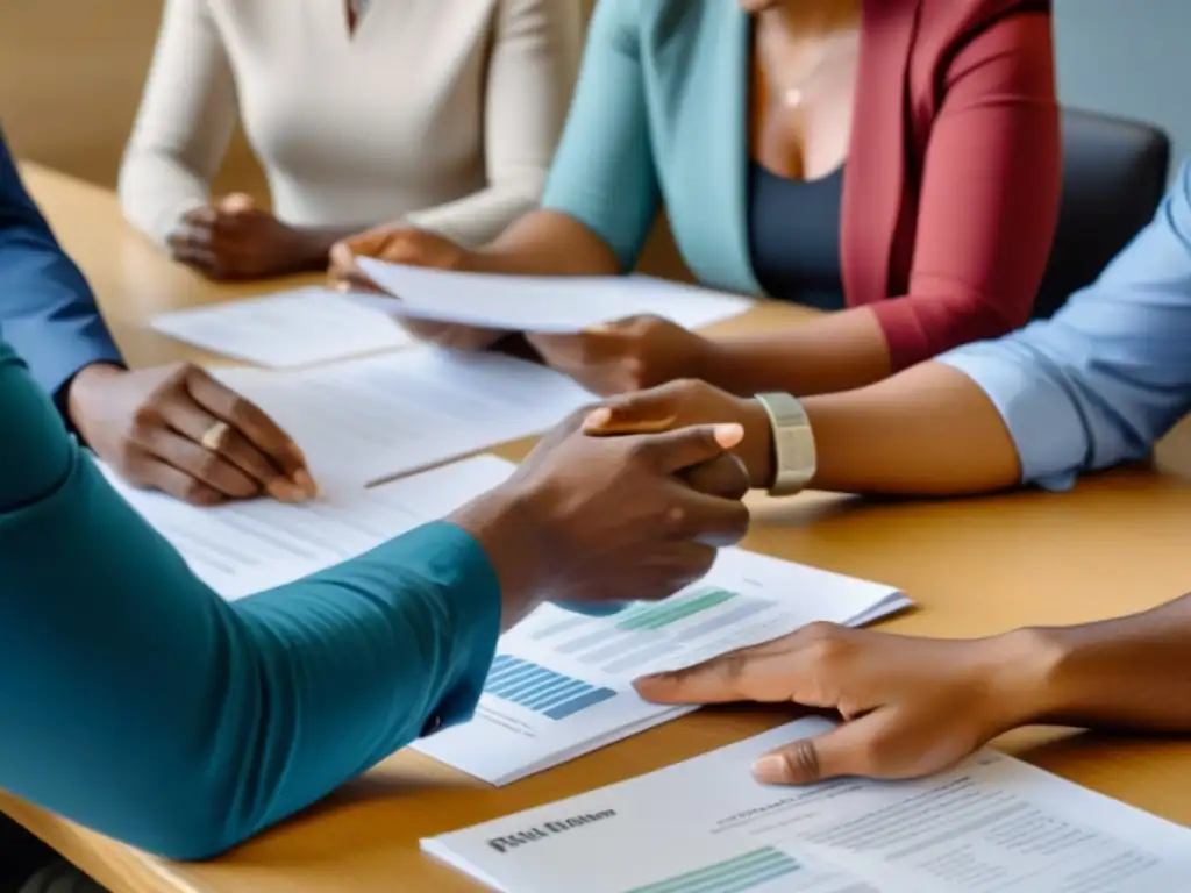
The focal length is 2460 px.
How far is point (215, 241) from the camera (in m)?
2.08
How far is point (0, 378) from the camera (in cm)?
110.0
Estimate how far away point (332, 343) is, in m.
1.87
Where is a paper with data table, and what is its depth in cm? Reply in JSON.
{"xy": [606, 652], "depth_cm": 134.3}
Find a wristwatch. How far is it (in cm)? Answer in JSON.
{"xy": [789, 443], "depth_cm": 153.6}
